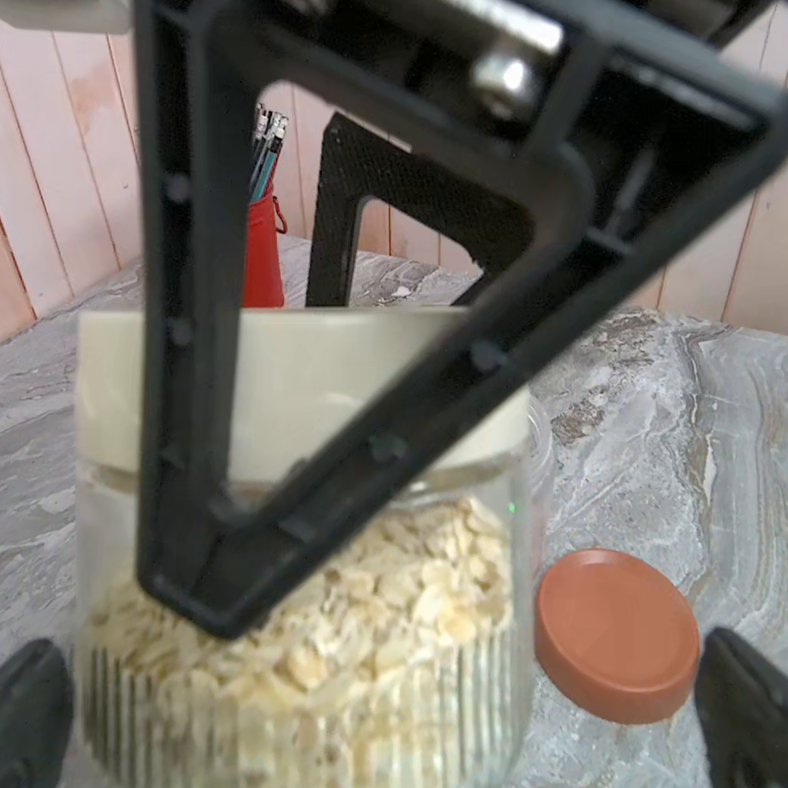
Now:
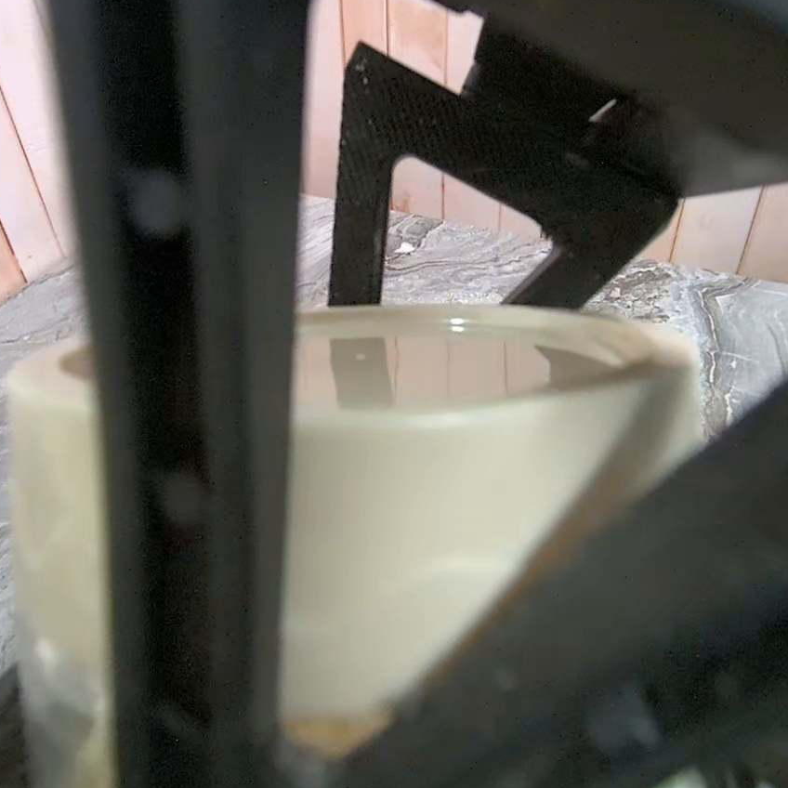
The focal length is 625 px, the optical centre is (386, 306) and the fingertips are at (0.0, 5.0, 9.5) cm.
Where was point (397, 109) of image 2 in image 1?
[361, 161]
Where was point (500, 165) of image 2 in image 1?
[437, 205]
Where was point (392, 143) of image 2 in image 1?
[357, 186]
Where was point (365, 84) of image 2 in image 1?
[338, 142]
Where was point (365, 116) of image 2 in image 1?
[337, 166]
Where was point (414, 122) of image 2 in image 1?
[373, 171]
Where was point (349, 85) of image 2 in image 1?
[327, 143]
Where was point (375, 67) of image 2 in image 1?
[346, 130]
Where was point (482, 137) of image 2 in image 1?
[424, 183]
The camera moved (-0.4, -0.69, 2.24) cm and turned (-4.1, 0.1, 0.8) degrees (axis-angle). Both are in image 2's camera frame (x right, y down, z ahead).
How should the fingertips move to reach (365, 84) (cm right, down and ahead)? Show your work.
Same point in image 1: (338, 142)
Lens distortion: small, but non-square pixels can throw off triangulation
Estimated depth ≈ 10.7 cm
Right of the camera ≈ -0.4 cm
Down from the camera ≈ -3.6 cm
From the fingertips = (right, down, depth) - fingertips = (-0.4, -3.6, 10.7) - (0.0, 5.0, 9.5) = (-0.4, -8.6, 1.2) cm
Between the fingers? no
